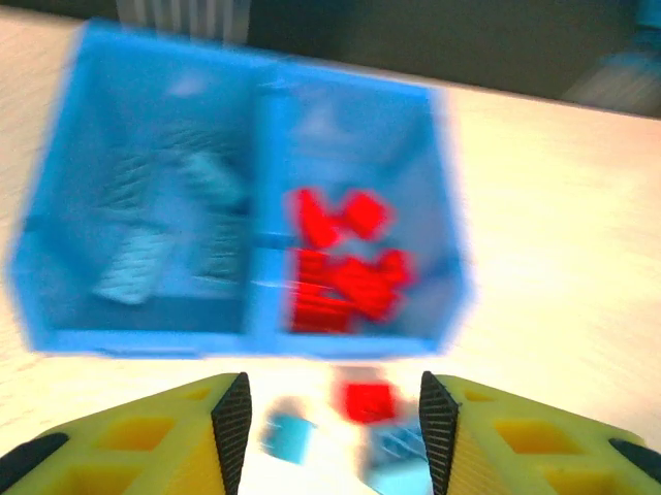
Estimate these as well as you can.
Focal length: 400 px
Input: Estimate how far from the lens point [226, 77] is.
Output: Depth: 0.340 m.
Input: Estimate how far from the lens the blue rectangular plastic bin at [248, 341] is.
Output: Depth: 0.291 m.
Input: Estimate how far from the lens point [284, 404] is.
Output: Depth: 0.340 m.
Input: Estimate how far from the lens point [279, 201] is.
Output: Depth: 0.287 m.
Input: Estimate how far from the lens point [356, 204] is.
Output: Depth: 0.399 m.
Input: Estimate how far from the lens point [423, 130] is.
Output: Depth: 0.380 m.
